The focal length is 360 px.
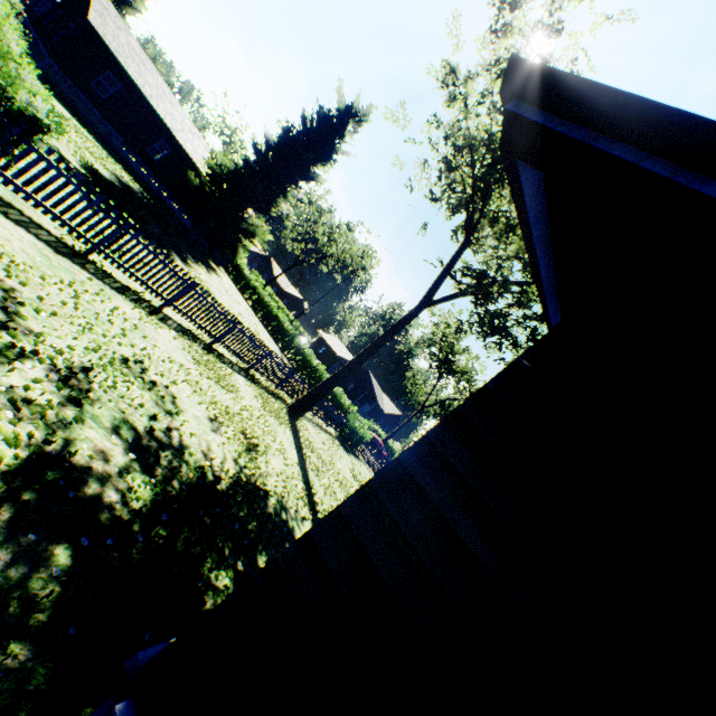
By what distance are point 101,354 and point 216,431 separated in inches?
116

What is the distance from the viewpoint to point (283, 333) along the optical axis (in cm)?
3469

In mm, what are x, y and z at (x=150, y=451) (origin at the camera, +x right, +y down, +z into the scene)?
(-3299, 1485, 5691)

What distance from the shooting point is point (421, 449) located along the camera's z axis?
2191 millimetres

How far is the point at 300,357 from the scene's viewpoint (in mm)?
34000

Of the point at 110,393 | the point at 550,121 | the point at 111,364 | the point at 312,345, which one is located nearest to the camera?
the point at 550,121

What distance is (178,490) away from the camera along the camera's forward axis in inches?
221

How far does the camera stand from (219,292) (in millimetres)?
24547

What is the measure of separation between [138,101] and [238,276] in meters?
16.6

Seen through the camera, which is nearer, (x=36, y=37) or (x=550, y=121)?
(x=550, y=121)

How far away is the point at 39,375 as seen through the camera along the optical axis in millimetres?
4758

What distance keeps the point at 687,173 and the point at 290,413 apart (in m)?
16.3

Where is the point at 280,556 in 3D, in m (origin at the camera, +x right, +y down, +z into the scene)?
(-0.47, 1.19, 2.15)

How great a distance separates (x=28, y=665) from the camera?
265 centimetres

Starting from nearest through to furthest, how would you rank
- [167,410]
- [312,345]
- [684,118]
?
[684,118] < [167,410] < [312,345]

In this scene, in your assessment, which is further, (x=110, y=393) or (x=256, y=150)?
(x=256, y=150)

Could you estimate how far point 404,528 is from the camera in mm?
2033

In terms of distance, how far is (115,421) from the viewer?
5465mm

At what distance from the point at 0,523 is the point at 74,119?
93.7ft

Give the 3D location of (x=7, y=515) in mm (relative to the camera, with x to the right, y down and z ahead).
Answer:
(-3167, 1419, 3232)

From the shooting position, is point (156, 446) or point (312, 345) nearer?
point (156, 446)

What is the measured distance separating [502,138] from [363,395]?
55737 millimetres

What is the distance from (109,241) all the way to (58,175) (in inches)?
64.9
